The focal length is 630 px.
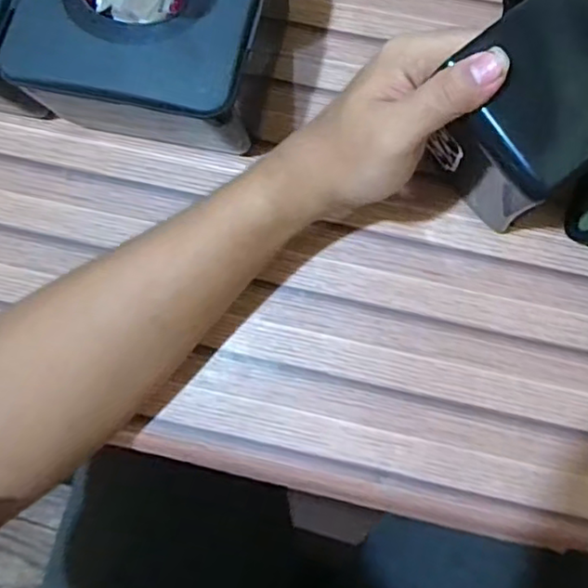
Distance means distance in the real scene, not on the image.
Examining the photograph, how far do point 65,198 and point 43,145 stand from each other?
4.1 centimetres

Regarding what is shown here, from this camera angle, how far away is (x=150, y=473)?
1.820ft

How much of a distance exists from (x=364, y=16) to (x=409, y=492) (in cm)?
29.1

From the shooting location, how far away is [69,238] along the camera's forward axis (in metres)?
0.406

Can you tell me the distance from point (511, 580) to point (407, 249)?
298 millimetres

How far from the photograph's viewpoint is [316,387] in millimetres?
379

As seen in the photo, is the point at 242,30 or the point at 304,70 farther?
the point at 304,70

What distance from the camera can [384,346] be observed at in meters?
0.375

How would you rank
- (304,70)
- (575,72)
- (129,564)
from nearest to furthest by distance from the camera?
1. (575,72)
2. (304,70)
3. (129,564)

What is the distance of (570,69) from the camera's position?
0.842 feet

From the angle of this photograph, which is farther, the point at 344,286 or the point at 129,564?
the point at 129,564

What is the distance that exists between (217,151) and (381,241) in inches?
4.60

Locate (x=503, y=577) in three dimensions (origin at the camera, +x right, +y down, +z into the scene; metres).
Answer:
(0.164, 0.209, 0.526)

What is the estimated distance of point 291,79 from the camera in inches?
15.65

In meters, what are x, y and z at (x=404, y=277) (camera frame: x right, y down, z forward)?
(0.067, -0.012, 0.377)

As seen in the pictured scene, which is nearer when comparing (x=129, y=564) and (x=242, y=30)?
(x=242, y=30)

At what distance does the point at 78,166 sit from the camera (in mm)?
411

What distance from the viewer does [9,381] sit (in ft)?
1.099

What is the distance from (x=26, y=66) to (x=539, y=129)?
26.4 centimetres

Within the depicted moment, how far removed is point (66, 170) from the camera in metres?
0.410

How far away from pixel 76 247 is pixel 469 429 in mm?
255

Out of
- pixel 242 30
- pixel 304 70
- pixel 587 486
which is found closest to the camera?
pixel 242 30

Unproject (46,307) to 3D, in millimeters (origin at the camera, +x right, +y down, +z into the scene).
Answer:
(-119, 2, 341)
